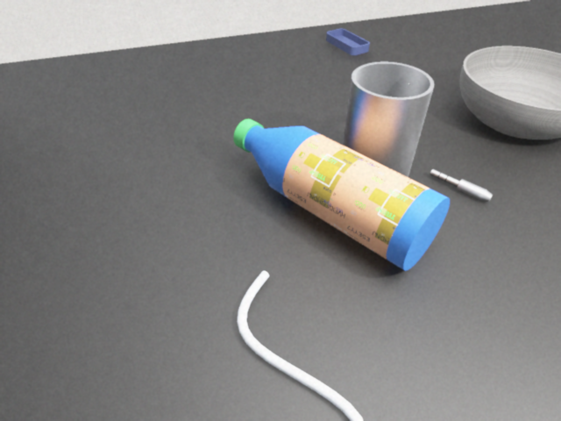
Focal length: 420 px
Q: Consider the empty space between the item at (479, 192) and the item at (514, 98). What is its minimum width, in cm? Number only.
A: 9.4
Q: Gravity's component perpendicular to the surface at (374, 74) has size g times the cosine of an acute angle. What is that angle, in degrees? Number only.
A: 90
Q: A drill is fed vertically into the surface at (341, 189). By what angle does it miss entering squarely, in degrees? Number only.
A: 48
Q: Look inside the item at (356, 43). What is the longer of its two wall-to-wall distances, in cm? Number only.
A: 6.8
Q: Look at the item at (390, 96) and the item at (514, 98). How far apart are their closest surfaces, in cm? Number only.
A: 6.8
